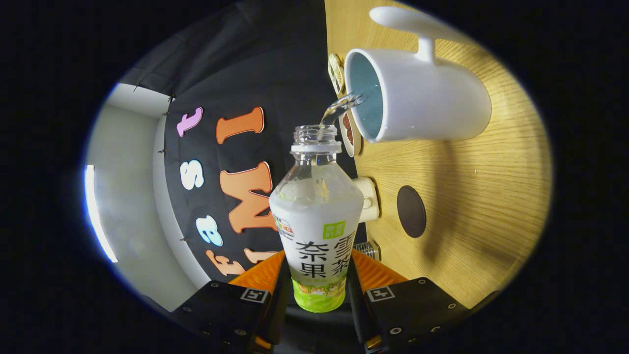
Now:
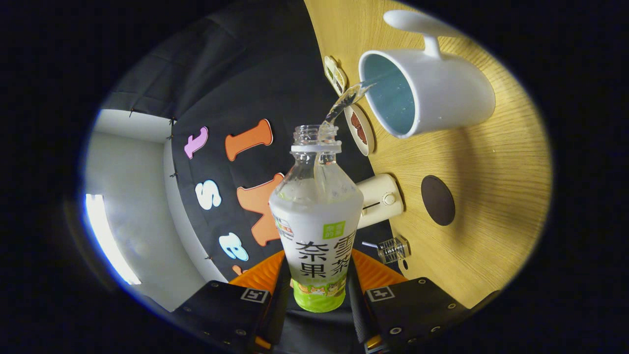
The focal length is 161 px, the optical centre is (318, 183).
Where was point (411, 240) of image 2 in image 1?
[382, 247]
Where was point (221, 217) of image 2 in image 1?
[201, 199]
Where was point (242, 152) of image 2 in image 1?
[231, 136]
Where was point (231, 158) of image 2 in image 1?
[219, 141]
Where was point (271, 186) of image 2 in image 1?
[255, 174]
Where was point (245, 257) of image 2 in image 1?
[220, 243]
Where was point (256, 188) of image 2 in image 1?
[239, 174]
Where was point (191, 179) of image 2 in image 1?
[178, 157]
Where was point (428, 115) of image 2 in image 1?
[399, 123]
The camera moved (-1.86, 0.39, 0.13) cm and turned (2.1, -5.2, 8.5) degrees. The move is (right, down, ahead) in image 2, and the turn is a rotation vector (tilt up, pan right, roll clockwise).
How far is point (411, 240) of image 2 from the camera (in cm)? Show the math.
Same point in image 1: (382, 247)
Lens distortion: too large to triangulate
Depth ≈ 40.8 cm
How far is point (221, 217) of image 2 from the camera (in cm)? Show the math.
Same point in image 1: (201, 199)
Lens distortion: too large to triangulate
Depth ≈ 82.0 cm
